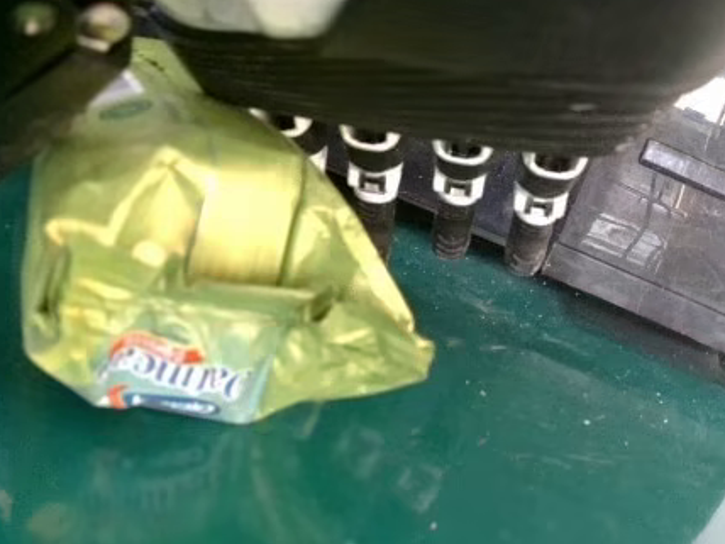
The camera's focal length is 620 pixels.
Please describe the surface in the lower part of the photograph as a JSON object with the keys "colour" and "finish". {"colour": "dark green", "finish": "smooth and slightly reflective"}
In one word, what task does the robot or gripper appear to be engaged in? Grasping
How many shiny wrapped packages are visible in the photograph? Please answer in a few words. Just one package
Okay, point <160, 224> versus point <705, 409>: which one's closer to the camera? Point <160, 224>, by the look of it.
